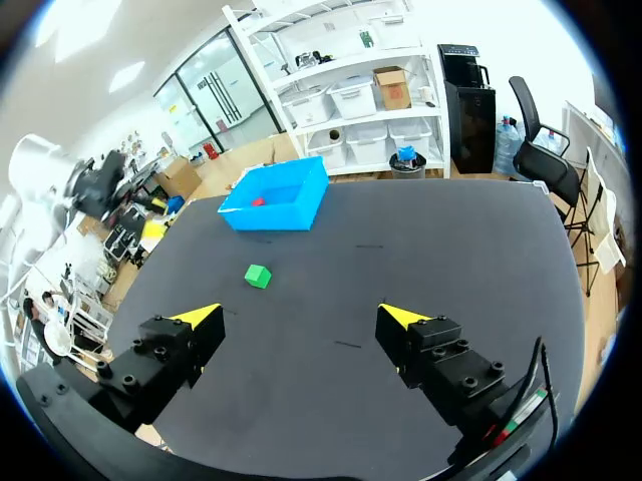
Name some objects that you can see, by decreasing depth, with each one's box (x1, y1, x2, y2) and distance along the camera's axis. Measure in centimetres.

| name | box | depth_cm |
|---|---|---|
| cardboard box | [153, 156, 202, 199] | 283.7 |
| white plastic storage bin | [307, 129, 347, 170] | 153.0 |
| white plastic storage bin | [346, 122, 388, 164] | 135.6 |
| white metal shelf | [293, 105, 441, 135] | 126.9 |
| white plastic storage bin | [388, 117, 432, 159] | 125.1 |
| white plastic storage bin | [282, 86, 335, 127] | 124.2 |
| white plastic storage bin | [327, 76, 376, 119] | 108.2 |
| cardboard box | [373, 66, 411, 110] | 94.2 |
| blue box | [218, 156, 329, 230] | 52.9 |
| green cube | [245, 265, 272, 289] | 34.5 |

